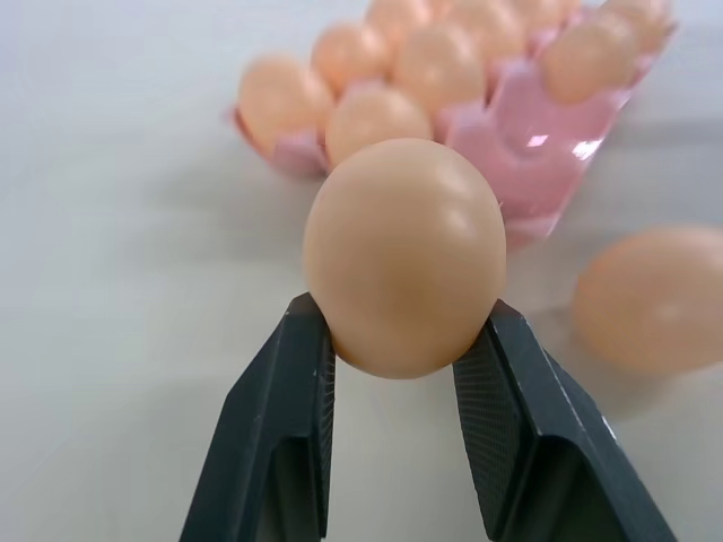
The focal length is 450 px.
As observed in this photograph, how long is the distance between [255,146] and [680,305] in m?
0.165

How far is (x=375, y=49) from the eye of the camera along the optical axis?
0.199 m

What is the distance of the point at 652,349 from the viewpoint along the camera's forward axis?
118 mm

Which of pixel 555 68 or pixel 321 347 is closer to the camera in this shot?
pixel 321 347

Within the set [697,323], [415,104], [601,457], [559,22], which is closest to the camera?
[601,457]

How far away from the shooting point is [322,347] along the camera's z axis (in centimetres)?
6.9

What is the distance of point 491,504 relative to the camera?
0.228 ft

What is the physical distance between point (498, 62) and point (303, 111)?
88 millimetres

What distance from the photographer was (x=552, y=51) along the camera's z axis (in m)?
0.185

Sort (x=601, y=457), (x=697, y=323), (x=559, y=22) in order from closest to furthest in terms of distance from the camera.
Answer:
(x=601, y=457)
(x=697, y=323)
(x=559, y=22)

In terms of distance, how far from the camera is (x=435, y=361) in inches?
2.90

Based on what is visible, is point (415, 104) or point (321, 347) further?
point (415, 104)

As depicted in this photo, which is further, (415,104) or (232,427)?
(415,104)

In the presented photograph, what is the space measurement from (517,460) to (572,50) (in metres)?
0.180

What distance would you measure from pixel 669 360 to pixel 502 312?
74 millimetres

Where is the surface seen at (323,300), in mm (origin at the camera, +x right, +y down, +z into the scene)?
(-6, 5, 76)

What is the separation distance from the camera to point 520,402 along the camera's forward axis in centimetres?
6.2

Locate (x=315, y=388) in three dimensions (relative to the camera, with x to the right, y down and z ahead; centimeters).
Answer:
(-0.6, 1.7, 6.3)

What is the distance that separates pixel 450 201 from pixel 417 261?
11 millimetres

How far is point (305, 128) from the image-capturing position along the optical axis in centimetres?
18.0

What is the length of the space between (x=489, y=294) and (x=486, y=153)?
0.358 ft

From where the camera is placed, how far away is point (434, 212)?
0.229 ft

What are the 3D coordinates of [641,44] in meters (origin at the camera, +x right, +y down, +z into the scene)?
(0.129, -0.106, 0.203)
